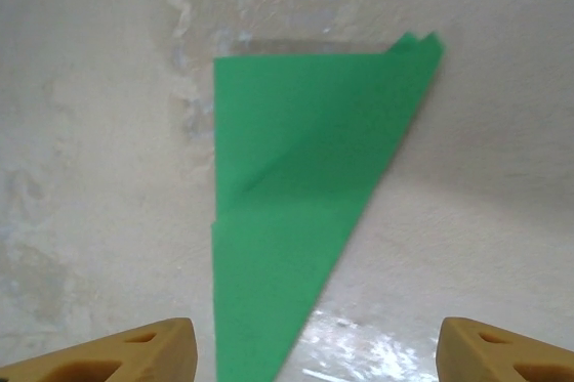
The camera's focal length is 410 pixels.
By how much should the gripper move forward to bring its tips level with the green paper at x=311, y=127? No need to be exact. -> 9 cm
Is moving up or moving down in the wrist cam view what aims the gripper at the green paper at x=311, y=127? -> up
